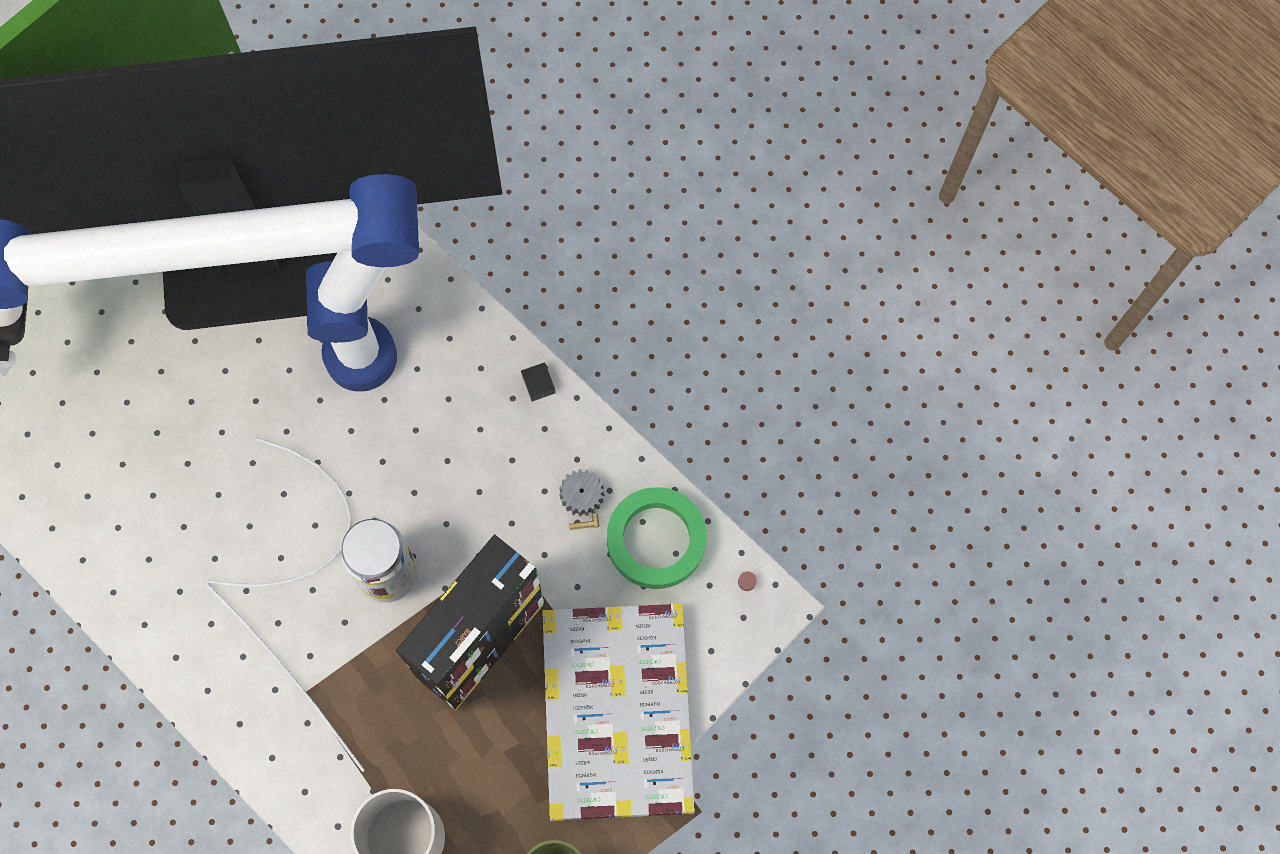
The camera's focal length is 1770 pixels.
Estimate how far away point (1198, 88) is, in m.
2.642
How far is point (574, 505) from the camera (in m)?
2.018
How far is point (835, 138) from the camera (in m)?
3.117
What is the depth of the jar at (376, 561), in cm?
185.4
